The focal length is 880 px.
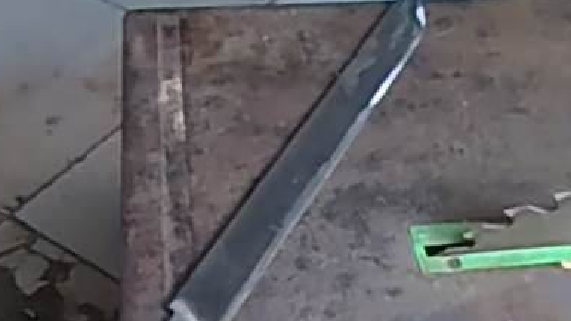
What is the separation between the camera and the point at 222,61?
56.0 cm

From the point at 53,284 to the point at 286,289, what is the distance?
0.34 meters

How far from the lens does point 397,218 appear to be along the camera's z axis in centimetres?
48.1

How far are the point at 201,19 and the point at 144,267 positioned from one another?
19.6 centimetres

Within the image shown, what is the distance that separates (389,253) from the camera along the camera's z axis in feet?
1.52

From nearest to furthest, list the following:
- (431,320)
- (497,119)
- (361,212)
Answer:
(431,320) → (361,212) → (497,119)

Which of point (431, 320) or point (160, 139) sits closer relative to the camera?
point (431, 320)

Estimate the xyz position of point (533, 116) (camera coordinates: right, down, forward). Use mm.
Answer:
(154, -28, 542)

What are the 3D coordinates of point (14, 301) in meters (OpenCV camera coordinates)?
(-0.219, 0.114, 0.716)

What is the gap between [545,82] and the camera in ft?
1.85

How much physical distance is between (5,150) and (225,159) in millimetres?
382

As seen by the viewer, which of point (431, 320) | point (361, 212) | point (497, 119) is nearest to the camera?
point (431, 320)

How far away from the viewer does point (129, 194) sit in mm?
486

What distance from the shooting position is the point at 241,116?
532mm

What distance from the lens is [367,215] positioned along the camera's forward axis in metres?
0.48

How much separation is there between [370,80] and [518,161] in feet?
0.35

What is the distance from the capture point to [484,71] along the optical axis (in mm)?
564

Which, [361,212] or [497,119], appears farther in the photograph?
[497,119]

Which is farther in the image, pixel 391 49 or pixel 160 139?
pixel 391 49

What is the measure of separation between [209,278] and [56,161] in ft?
1.36

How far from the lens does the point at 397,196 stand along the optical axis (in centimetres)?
49.2

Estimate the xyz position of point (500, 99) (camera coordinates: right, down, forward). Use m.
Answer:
(0.136, -0.038, 0.550)

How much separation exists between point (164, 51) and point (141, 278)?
17.4 centimetres
